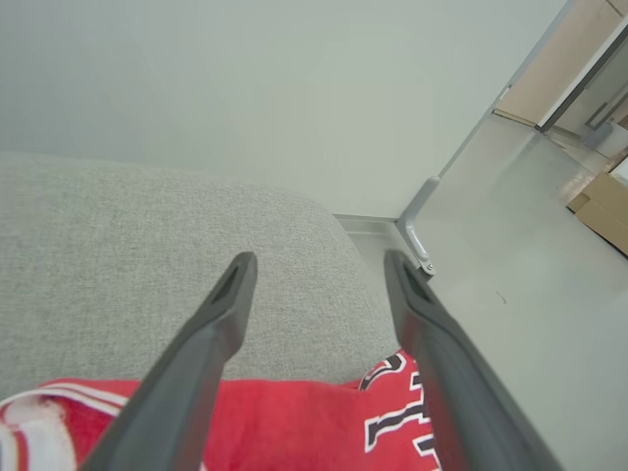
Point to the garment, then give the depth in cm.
column 294, row 418, 15.2 cm
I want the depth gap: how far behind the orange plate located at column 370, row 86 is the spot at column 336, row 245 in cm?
I'd need a view that shows the orange plate, and this one doesn't.
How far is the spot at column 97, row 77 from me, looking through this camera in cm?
Its depth is about 45.8 cm.
